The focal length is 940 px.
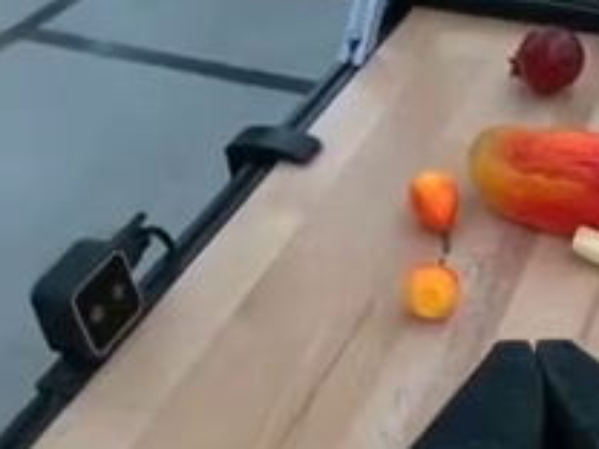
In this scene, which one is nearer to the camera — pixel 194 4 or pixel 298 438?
pixel 298 438

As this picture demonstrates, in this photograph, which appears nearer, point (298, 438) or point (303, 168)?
point (298, 438)

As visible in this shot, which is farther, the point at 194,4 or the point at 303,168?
the point at 194,4

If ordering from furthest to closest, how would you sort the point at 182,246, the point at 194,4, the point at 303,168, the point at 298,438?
the point at 194,4 → the point at 303,168 → the point at 182,246 → the point at 298,438

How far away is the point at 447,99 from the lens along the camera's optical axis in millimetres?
672

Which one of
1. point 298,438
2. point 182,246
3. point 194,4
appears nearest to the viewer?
point 298,438

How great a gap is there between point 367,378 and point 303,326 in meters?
0.052

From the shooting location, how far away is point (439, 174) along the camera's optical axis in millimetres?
556

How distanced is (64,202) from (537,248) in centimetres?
162.9

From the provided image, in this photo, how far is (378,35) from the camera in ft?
2.471

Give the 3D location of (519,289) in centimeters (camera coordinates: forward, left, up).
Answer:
(51.0, -12.4, -3.6)

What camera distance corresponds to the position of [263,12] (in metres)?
2.652

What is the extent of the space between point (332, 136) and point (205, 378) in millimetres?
225

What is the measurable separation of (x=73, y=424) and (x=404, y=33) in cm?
42.5

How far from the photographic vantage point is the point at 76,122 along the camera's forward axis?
2.285m

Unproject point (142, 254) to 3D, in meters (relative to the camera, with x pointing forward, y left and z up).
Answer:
(0.545, 0.085, -0.017)

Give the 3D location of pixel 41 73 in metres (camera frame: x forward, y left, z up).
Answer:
(2.488, 0.640, 0.385)

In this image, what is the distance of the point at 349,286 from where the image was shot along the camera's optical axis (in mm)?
529

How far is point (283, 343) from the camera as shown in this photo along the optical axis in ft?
1.636

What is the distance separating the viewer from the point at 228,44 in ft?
8.303

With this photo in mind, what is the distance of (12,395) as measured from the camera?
1.619 m

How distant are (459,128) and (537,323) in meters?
0.195
